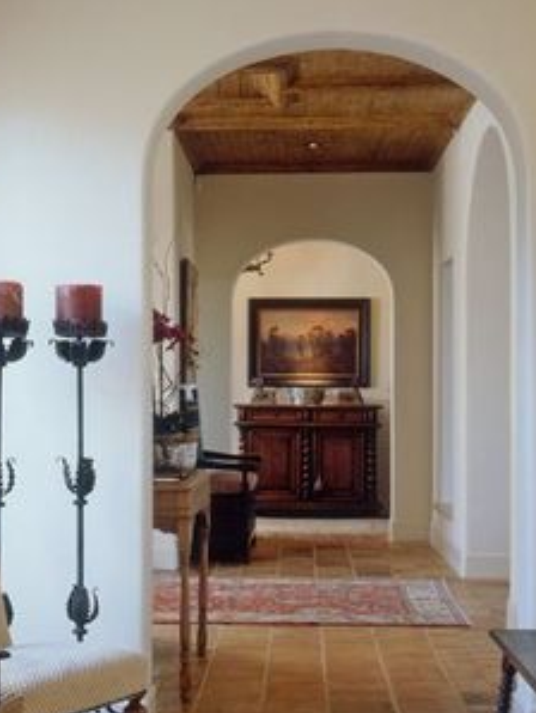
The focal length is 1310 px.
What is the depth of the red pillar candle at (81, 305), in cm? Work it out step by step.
Edges: (54, 305), (102, 305)
Physical size ≈ 15.3 cm
Size in pixels = 102 − 54 = 48 px
Depth = focal length × physical size ÷ size in pixels = 1310 × 15.3 ÷ 48 = 417.6 cm
